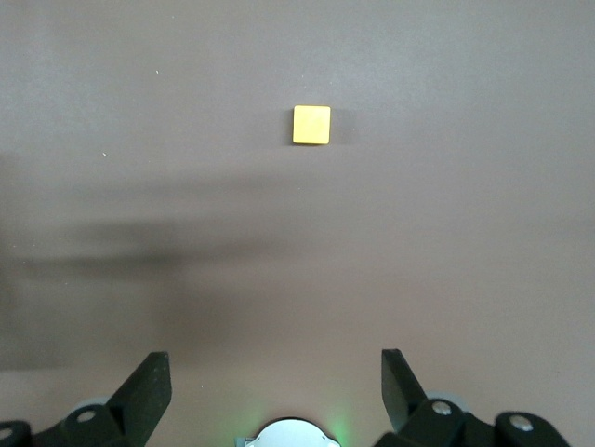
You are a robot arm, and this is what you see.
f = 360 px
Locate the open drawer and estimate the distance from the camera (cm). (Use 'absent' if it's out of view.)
absent
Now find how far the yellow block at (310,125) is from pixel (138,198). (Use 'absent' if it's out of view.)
29.8 cm
